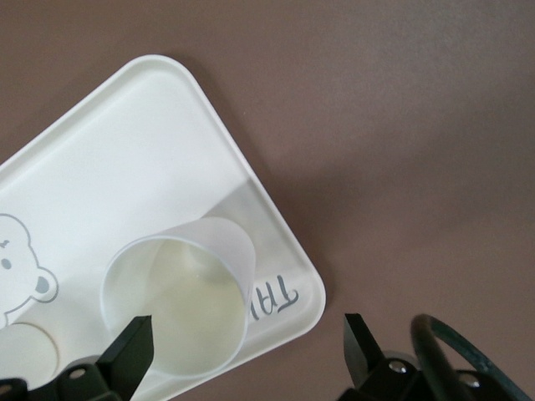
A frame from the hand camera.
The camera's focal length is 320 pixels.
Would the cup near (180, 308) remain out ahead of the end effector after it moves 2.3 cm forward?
yes
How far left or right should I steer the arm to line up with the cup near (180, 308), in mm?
left by 45 mm
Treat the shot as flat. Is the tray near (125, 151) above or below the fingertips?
above
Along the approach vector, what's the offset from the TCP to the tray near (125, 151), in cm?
8.1 cm
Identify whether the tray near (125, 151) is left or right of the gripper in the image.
left
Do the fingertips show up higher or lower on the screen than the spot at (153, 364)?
higher
